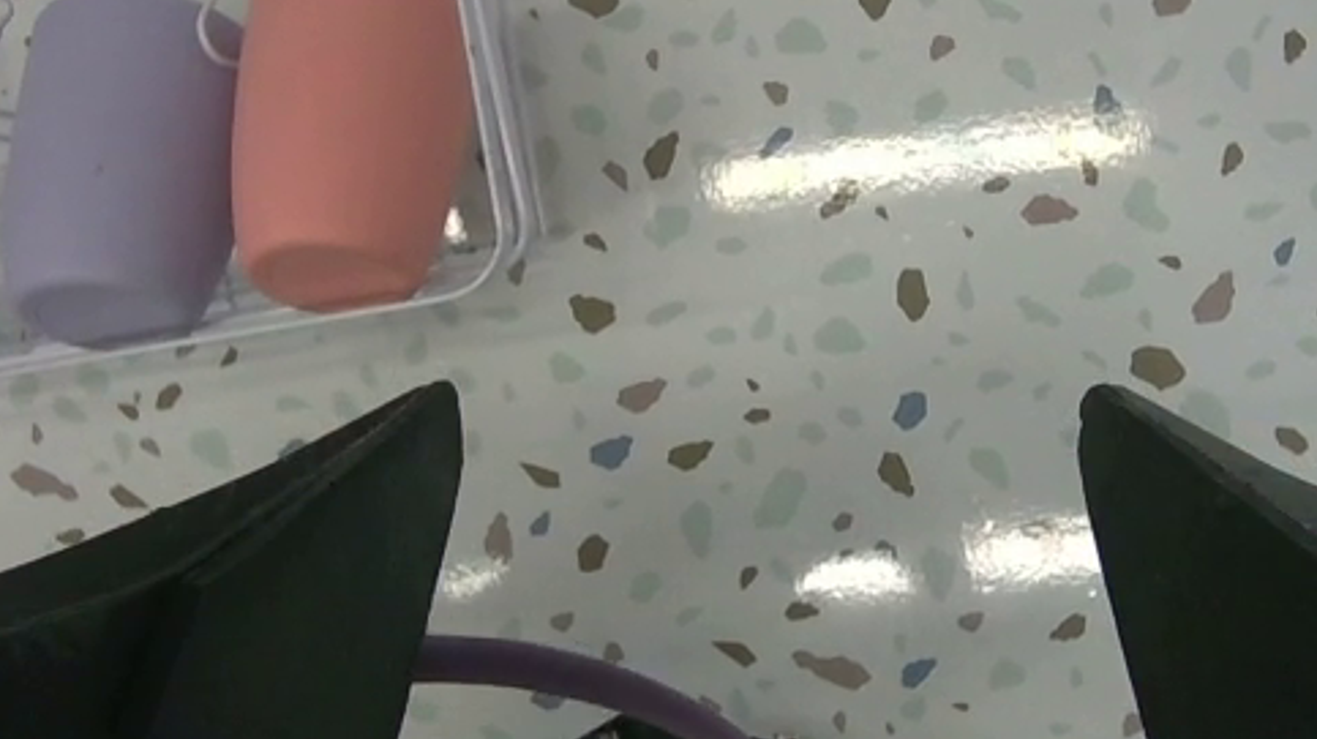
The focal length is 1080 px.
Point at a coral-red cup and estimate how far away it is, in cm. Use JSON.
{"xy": [353, 102], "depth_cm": 32.2}
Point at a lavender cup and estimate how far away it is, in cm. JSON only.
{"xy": [115, 184], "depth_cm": 32.8}
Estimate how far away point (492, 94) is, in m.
0.37
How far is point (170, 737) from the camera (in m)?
0.08
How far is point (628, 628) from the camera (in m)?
0.43
